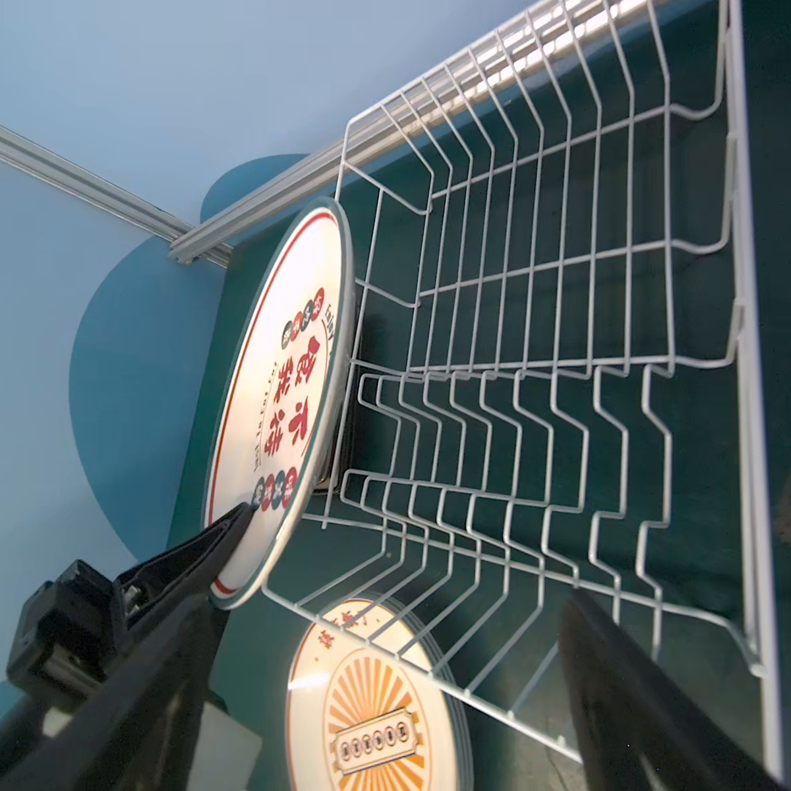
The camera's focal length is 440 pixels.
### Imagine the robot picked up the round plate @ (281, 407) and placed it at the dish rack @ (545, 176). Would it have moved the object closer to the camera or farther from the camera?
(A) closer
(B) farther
(B)

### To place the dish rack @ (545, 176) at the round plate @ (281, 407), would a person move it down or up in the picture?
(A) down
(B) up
(A)

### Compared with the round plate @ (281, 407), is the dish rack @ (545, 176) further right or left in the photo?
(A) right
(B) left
(A)

